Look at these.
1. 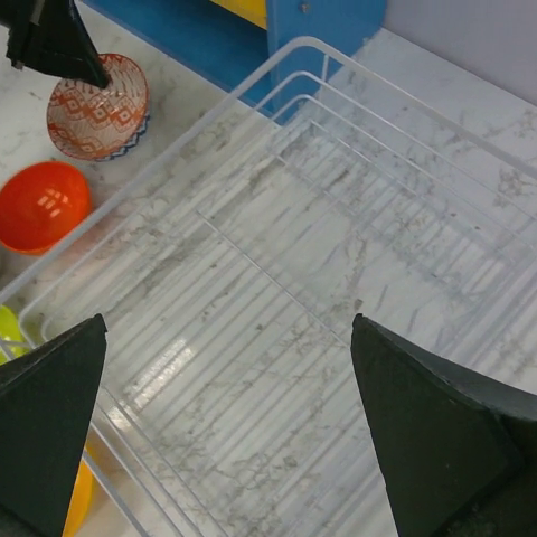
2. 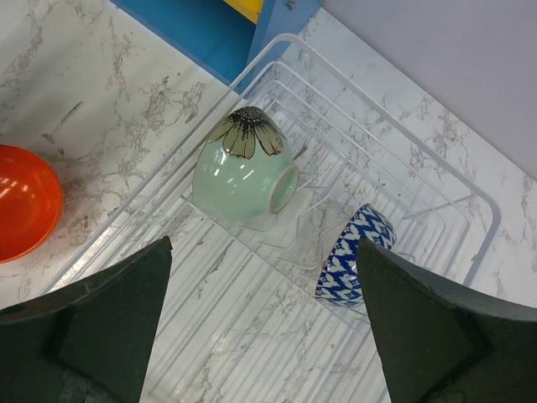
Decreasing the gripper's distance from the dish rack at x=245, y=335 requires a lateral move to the left.
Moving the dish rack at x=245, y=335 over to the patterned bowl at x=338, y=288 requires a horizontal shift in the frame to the right.
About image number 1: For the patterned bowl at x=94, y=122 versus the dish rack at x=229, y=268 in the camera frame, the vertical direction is up.
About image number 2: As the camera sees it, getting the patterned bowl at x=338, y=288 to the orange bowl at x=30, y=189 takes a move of 30.8 centimetres to the left, 9.4 centimetres up and 2.7 centimetres forward.
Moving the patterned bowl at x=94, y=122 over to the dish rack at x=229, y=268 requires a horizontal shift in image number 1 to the right.
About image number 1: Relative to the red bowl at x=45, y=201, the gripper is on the right.
